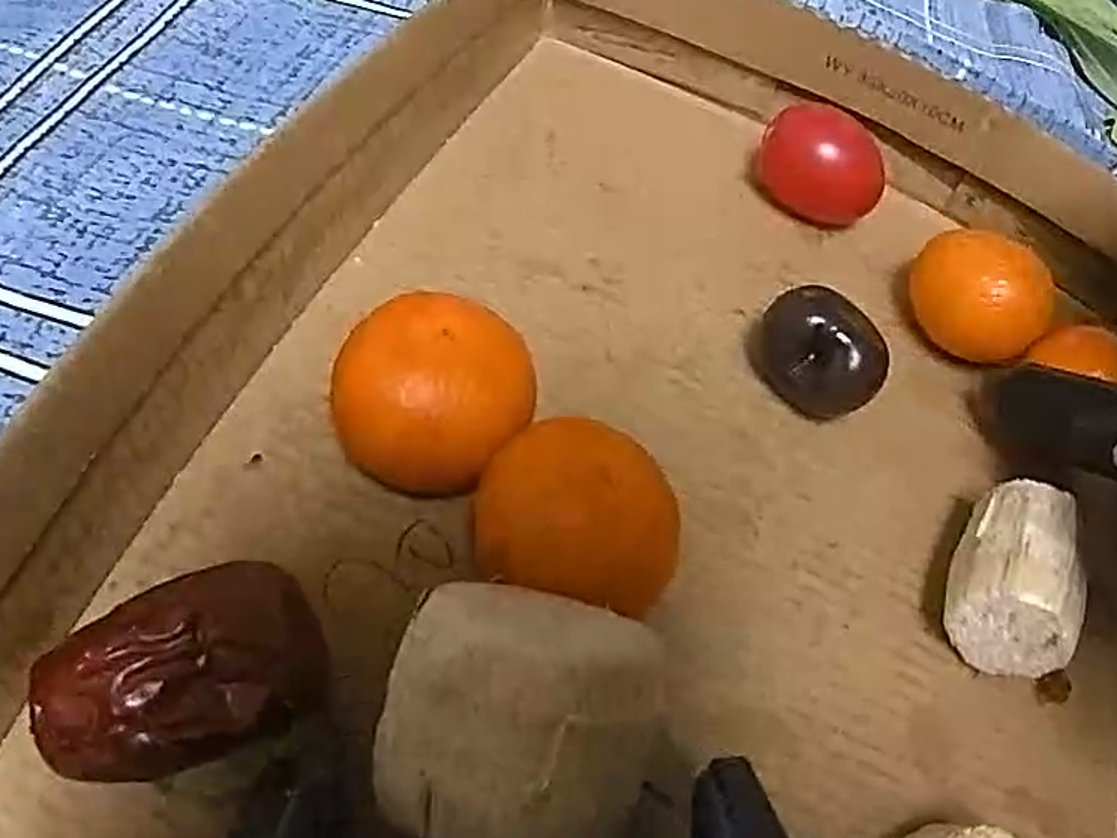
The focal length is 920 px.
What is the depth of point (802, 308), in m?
0.169
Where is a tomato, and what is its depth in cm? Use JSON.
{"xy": [822, 164], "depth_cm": 19.8}
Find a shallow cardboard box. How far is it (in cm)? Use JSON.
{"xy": [245, 251], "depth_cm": 14.9}
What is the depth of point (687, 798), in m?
0.138
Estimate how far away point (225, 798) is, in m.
0.128
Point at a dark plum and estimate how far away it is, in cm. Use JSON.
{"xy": [822, 351], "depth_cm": 16.8}
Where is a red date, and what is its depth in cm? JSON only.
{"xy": [177, 670], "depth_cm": 11.2}
